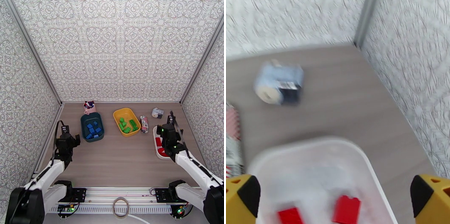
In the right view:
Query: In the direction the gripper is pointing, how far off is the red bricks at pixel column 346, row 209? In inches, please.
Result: Roughly 2.4 in
